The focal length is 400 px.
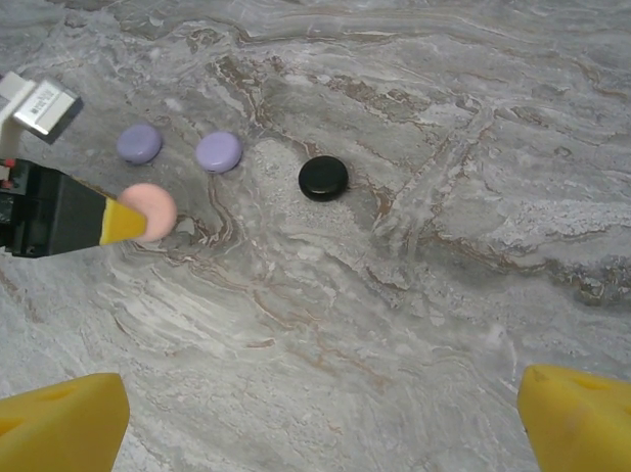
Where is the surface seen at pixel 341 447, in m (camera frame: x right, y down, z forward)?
(0.019, 0.158, 0.295)

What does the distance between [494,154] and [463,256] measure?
0.381ft

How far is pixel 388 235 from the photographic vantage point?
36.8 centimetres

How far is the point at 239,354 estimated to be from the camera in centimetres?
34.0

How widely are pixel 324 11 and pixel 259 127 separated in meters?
0.206

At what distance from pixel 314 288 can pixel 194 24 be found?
43.7cm

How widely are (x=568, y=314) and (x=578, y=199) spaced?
11.0 cm

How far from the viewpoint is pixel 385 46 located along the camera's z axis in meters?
0.481

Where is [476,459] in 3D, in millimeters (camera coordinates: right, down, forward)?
(114, 158, 279)

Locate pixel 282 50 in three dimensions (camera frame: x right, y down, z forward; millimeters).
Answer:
(-42, -236, 506)

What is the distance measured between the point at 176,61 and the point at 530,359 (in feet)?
1.738

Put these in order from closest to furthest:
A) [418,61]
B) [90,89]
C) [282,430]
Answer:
[282,430] → [418,61] → [90,89]

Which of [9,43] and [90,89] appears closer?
[90,89]

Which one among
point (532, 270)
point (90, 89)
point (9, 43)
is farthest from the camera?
point (9, 43)

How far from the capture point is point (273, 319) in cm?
34.9

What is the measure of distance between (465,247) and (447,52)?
0.250 m

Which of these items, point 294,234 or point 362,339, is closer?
point 362,339

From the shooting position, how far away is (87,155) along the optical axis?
476 mm

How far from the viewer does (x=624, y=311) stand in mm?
307

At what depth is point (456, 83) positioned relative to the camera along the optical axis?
1.436 ft

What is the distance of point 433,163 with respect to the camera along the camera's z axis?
39.5cm

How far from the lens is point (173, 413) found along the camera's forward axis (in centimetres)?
32.6

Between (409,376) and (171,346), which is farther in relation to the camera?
(171,346)
